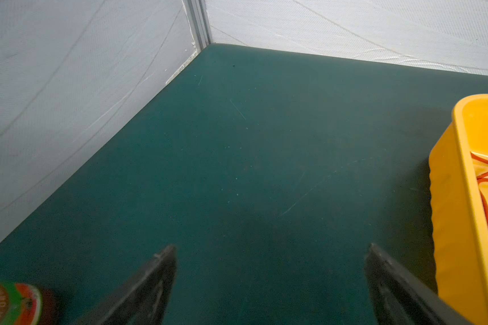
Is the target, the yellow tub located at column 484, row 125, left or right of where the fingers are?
My answer: right.
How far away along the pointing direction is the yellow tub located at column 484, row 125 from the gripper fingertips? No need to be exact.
Around 12 centimeters forward.
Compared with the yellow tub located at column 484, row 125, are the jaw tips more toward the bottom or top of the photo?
The jaw tips are nearer the bottom of the photo than the yellow tub located at column 484, row 125.
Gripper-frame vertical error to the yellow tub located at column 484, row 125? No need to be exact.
It's 2 centimeters up.
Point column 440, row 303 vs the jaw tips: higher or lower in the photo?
In the photo, point column 440, row 303 appears lower than the jaw tips.
